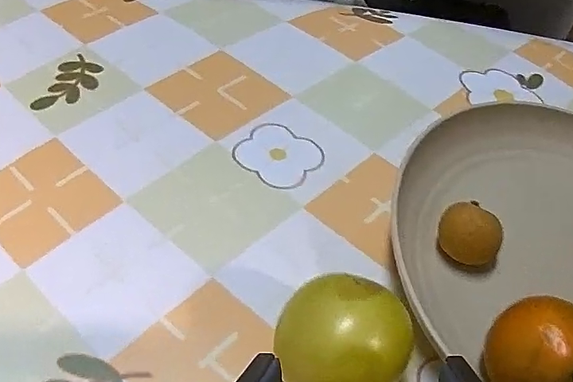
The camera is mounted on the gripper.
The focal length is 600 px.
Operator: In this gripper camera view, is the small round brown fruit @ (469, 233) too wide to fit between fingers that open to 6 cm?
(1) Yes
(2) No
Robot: 2
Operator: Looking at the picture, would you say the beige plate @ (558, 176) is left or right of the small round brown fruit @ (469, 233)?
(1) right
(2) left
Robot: 1
